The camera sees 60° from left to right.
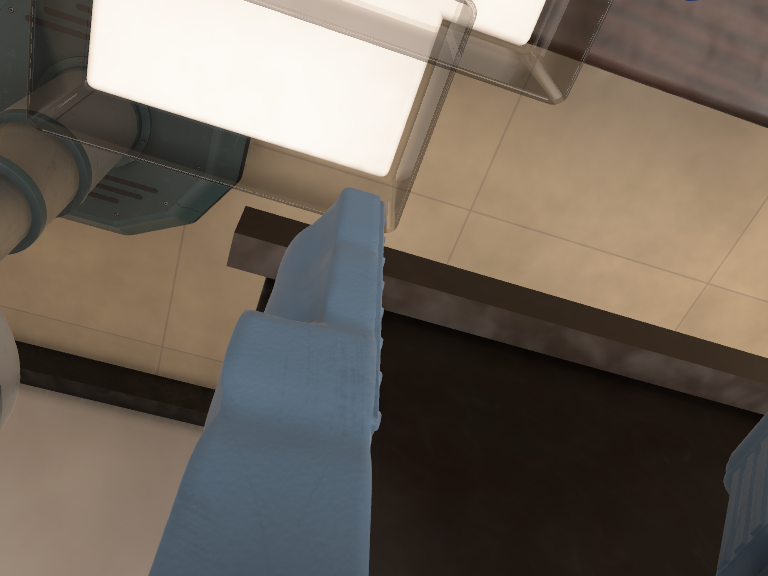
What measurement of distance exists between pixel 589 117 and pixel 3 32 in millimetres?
1082

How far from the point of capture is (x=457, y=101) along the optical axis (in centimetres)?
135.1

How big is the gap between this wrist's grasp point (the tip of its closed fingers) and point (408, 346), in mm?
527

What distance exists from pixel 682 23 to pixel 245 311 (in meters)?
0.551

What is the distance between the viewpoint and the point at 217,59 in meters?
0.529

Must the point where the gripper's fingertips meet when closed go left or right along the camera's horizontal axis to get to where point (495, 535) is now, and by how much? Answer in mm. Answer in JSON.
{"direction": "right", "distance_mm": 88}

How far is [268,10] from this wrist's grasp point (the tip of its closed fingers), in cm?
42.1

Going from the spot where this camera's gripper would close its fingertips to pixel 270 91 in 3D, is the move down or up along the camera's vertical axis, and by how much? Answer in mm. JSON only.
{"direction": "up", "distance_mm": 153}

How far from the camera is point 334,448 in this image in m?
0.077

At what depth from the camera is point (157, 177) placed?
1.232m

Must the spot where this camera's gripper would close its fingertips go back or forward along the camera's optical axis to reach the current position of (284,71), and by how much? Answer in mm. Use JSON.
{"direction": "forward", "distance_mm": 383}

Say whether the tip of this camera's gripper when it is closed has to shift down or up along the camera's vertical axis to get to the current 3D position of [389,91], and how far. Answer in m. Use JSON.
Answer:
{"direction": "up", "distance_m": 0.153}

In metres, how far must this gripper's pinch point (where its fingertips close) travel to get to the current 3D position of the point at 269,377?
0.070

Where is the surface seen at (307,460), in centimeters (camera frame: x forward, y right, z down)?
(7.4, -0.8, 1.9)

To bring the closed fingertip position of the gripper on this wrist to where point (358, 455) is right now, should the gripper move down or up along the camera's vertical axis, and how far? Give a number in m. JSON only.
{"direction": "down", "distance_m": 0.026}

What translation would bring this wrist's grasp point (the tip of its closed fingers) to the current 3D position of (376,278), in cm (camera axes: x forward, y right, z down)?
(-3.8, 0.2, 0.5)

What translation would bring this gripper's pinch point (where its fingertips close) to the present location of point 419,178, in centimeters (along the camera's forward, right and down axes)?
(129.1, 8.0, -23.0)

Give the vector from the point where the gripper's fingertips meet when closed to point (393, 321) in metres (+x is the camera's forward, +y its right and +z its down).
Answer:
(0.550, 0.014, 0.042)

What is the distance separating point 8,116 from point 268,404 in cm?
101.0

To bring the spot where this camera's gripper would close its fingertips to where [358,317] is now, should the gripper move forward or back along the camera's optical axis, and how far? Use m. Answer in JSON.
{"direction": "back", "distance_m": 0.049}
